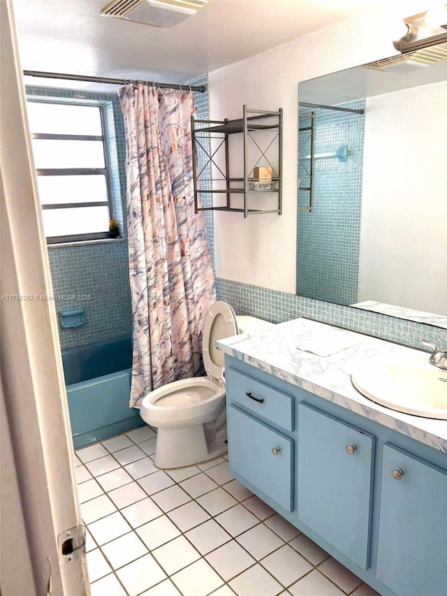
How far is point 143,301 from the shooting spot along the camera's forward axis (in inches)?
111

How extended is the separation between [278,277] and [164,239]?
740 mm

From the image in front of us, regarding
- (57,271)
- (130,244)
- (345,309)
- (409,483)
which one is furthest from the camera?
(57,271)

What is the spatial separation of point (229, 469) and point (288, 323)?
2.68 feet

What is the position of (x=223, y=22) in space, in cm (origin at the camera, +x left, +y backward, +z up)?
(0, -202, 120)

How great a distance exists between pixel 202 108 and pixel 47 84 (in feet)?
3.54

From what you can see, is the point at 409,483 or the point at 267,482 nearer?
the point at 409,483

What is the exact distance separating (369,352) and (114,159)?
263 centimetres

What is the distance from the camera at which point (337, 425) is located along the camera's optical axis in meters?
1.71

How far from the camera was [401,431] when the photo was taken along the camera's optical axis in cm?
146

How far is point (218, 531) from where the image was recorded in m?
2.16

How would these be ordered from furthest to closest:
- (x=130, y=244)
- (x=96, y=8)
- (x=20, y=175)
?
(x=130, y=244)
(x=96, y=8)
(x=20, y=175)

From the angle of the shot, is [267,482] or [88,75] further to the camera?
[88,75]

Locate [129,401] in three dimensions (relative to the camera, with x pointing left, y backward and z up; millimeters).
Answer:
(608, -3002, -669)

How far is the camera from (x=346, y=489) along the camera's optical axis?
172 cm

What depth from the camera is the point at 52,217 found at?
3646 millimetres

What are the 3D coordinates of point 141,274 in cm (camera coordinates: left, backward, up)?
(49, -280, 14)

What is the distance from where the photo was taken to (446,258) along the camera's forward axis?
6.16ft

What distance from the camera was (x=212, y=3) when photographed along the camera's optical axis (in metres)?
1.82

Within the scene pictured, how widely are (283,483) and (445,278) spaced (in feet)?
3.65

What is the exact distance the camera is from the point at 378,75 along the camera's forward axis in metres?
1.99

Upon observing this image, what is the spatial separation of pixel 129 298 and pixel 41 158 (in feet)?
4.15

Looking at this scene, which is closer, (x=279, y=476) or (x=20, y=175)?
(x=20, y=175)
